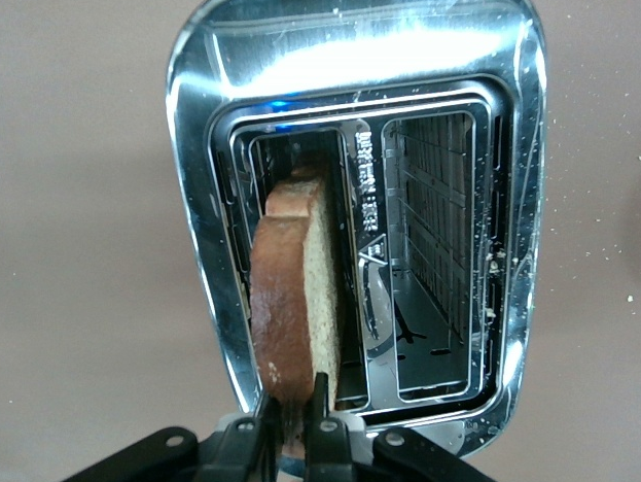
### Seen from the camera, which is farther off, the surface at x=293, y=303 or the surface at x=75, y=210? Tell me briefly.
Probably the surface at x=75, y=210.

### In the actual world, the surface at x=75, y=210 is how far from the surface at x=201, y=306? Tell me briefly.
approx 5.4 in

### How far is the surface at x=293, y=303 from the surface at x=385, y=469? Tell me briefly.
Around 2.1 in.

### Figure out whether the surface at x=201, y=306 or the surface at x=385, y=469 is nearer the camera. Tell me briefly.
The nearer one is the surface at x=385, y=469.

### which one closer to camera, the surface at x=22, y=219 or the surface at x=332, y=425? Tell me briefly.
Going with the surface at x=332, y=425.

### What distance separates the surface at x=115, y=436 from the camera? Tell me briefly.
Roughly 16.8 in.

